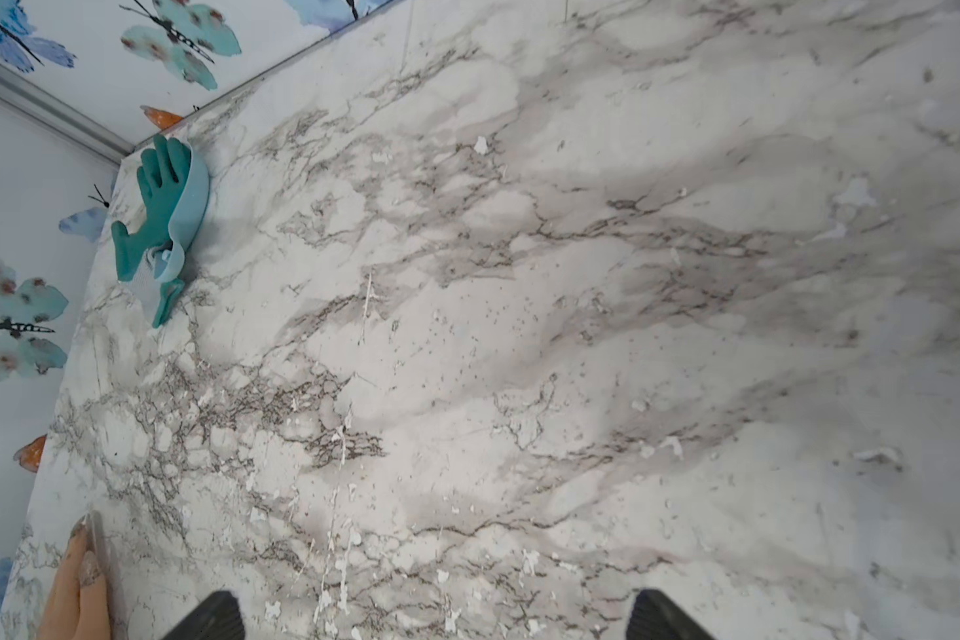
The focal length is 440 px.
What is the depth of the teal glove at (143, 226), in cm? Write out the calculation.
Real span ≈ 15.3 cm
Opposite edges: (121, 281), (179, 142)
Span in the image = sqrt((179 - 121)^2 + (281 - 142)^2) = 151 px
Distance from the camera = focal length * real span / span in the image = 440 * 15.3 / 151 = 44.6 cm
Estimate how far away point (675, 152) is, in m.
0.21
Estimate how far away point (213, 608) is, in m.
0.09
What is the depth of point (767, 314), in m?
0.18
